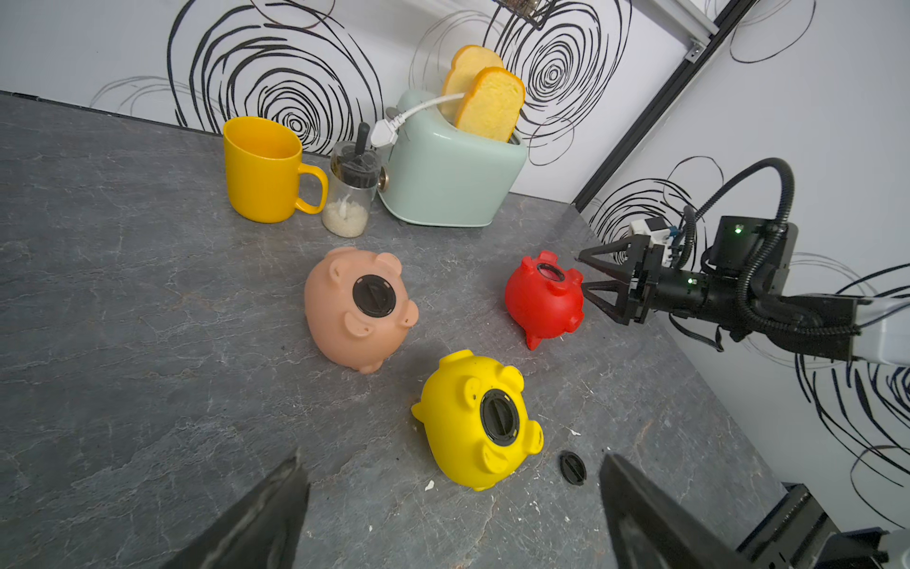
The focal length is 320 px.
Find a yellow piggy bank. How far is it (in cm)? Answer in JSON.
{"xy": [472, 413], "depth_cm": 27.5}
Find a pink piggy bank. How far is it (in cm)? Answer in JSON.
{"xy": [361, 313], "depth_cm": 29.6}
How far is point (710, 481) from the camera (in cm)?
48.3
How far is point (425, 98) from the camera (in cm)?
46.8
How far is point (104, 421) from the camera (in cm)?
25.0
